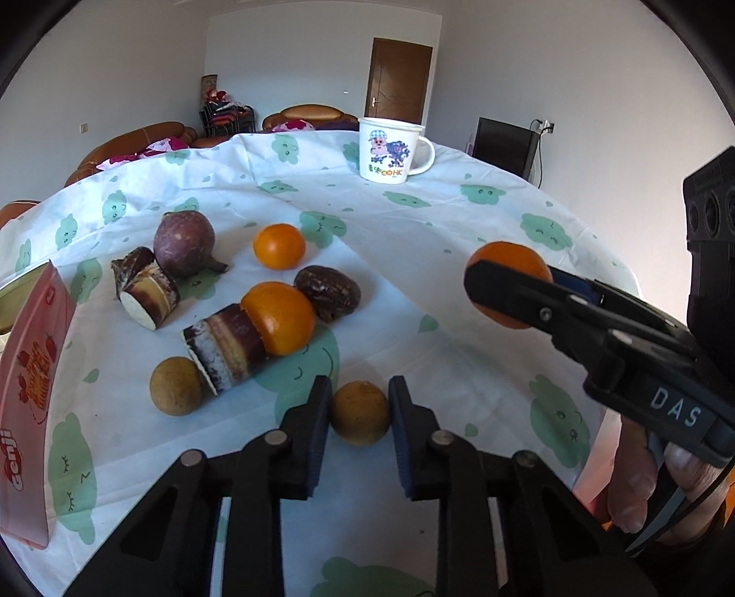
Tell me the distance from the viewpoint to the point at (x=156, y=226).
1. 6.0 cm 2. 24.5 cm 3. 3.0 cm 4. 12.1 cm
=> 2. 24.5 cm
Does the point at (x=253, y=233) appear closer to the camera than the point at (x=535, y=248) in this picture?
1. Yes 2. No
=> 1. Yes
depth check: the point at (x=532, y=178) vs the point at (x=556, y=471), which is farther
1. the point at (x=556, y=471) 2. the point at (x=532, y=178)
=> 2. the point at (x=532, y=178)
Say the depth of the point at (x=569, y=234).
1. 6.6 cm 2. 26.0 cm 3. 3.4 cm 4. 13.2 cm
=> 2. 26.0 cm
